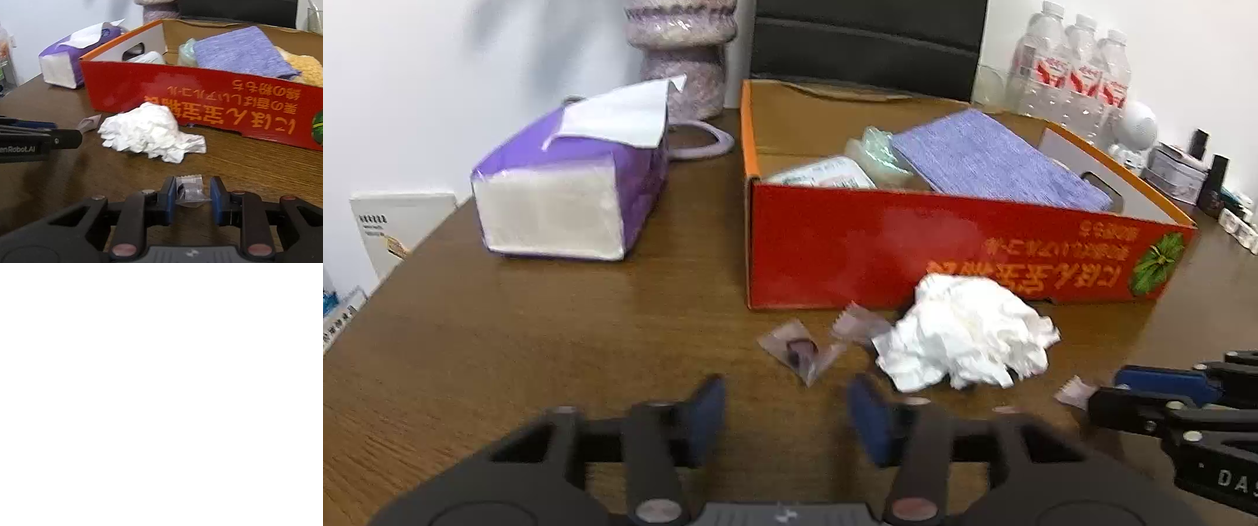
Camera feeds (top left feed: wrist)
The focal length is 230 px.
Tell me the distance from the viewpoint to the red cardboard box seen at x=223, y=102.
about 20.7cm
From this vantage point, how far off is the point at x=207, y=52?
about 28.1cm
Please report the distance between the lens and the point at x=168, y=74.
about 21.4cm
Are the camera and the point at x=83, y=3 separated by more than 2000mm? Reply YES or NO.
NO
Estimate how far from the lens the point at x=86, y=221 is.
about 7.2cm
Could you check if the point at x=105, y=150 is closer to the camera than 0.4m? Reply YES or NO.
YES
